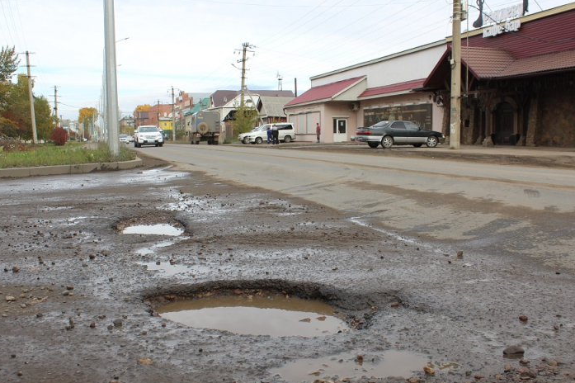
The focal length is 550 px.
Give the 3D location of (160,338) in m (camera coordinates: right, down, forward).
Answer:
(-0.76, 0.88, 3.29)

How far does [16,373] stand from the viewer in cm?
281

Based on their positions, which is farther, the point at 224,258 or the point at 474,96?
the point at 474,96

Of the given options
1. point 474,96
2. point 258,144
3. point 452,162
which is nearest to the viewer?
point 452,162

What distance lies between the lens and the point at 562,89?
25355 mm

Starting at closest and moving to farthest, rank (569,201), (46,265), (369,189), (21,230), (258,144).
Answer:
(46,265) → (21,230) → (569,201) → (369,189) → (258,144)

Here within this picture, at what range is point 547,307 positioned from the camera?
3700 millimetres

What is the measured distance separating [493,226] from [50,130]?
78460 millimetres

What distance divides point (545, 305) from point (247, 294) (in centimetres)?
221

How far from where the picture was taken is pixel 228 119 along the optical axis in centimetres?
7594

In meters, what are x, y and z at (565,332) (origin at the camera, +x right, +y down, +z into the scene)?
(1.67, 0.84, 3.25)

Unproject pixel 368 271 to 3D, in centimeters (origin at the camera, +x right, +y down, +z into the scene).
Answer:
(71, 70, 477)

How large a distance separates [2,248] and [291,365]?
13.9 feet

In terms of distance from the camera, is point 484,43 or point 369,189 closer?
point 369,189

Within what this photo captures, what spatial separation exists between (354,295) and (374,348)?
1.04 m

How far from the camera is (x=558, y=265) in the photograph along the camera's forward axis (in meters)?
4.83

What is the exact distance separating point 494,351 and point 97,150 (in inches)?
751

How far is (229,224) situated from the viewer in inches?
281

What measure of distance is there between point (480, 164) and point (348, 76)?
1299 inches

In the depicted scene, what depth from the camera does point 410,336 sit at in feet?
10.8

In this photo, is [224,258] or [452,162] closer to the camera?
[224,258]

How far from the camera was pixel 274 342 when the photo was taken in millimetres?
3261

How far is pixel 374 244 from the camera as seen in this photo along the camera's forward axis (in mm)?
5833
